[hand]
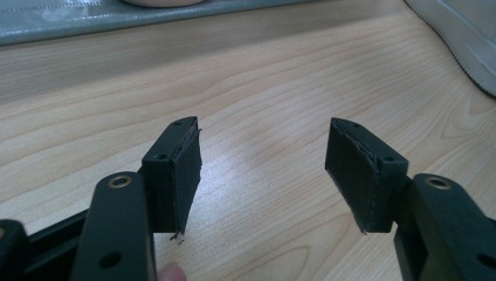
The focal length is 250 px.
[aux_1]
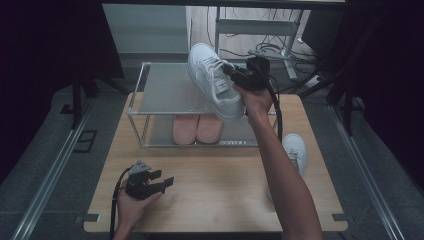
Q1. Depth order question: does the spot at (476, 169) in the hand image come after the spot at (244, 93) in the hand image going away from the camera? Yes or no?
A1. yes

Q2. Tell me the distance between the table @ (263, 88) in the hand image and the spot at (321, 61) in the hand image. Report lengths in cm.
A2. 7.8 cm

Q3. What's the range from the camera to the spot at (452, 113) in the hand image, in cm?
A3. 25.6 cm

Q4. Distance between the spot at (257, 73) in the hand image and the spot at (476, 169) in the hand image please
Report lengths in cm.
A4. 20.8 cm

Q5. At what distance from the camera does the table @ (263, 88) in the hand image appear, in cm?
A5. 20.0 cm

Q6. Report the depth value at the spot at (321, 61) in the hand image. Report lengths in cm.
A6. 24.0 cm

